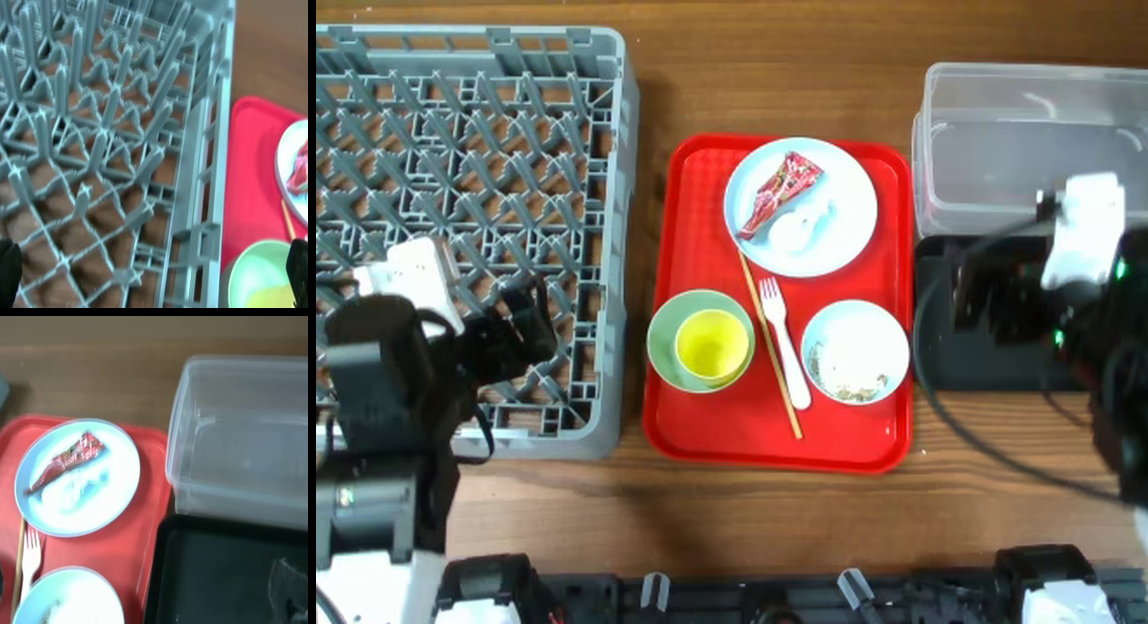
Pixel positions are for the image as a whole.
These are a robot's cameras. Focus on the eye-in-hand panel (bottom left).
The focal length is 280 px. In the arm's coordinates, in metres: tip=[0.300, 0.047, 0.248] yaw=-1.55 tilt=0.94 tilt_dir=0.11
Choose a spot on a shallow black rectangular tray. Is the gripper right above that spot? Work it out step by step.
Shallow black rectangular tray: pixel (223, 572)
Where the gripper would land: (162, 607)
Offset right in the picture: about 0.074 m
Offset up in the picture: about 0.037 m
Picture right, in the arm's axes = (cos(yaw), sin(yaw)) = (cos(-1.55), sin(-1.55)) = (0.021, -1.000)
Picture up, in the arm's axes = (-sin(yaw), cos(yaw)) = (1.000, 0.021)
Move = offset right * picture right + offset up * picture up = 0.074 * (0.021, -1.000) + 0.037 * (1.000, 0.021) = (0.039, -0.073) m
New position = tip + move = (0.300, 0.047) + (0.039, -0.073) = (0.339, -0.026) m
Distance to move = sqrt(0.039^2 + (-0.073)^2) = 0.083 m
Lined up (within 0.02 m)? 0.083 >= 0.02, so no
